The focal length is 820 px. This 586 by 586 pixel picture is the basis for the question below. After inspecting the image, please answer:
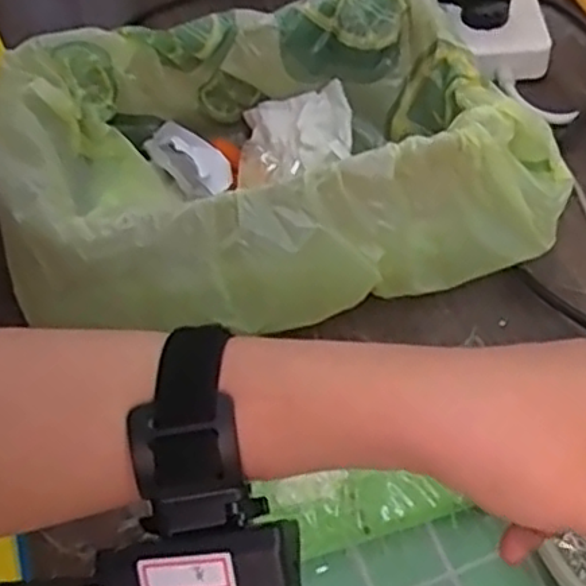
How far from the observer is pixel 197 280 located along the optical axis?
0.409m

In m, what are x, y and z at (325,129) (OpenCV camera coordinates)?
(0.020, -0.099, 0.493)

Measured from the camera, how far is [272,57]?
476mm

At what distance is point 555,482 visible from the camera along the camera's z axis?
10.85 inches

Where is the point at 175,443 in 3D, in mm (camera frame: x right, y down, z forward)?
(-38, 49, 274)

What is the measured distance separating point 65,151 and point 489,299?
25.7 cm

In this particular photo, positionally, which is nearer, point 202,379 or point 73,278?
point 202,379

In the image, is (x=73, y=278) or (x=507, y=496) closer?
(x=507, y=496)

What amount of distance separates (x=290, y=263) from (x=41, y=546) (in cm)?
18.2

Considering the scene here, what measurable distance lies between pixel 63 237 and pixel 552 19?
0.446m

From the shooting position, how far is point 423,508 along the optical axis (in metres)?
0.404

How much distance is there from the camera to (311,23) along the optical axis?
0.474 metres

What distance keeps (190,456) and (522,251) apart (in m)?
0.258

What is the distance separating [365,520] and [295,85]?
25.9cm

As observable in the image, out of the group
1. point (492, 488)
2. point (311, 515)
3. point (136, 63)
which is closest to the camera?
point (492, 488)

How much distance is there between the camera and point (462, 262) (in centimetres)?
46.3

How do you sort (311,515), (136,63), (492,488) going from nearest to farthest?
(492,488), (311,515), (136,63)

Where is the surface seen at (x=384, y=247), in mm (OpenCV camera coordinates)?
(49, -24, 433)

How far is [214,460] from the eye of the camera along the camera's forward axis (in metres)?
0.277

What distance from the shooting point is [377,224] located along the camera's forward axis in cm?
42.4

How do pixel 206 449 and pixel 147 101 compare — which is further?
pixel 147 101

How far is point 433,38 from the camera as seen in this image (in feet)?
1.519
